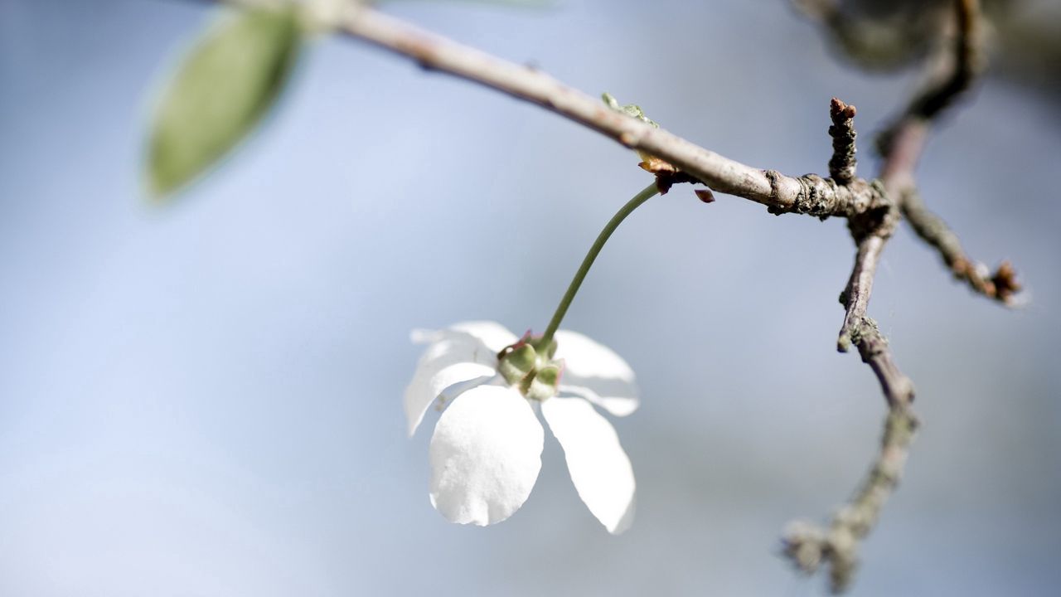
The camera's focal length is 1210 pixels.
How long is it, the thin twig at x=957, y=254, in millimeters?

18mm

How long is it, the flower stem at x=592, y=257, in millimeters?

20mm

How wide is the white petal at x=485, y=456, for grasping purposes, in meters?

0.011m

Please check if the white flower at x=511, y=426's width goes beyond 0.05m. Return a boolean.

false

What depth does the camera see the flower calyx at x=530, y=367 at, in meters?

0.137m

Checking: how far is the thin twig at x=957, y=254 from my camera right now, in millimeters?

150mm

